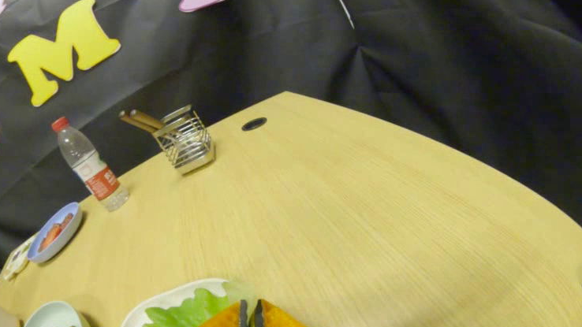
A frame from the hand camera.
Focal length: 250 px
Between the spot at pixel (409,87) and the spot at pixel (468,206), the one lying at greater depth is the spot at pixel (409,87).
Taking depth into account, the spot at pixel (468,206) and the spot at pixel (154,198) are 45.3 centimeters apart.
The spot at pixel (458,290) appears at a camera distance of 12.6 centimeters.
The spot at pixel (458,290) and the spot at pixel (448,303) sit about 1.4 centimeters from each other.
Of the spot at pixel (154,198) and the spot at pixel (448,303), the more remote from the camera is the spot at pixel (154,198).
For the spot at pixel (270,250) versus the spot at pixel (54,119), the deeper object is the spot at pixel (54,119).
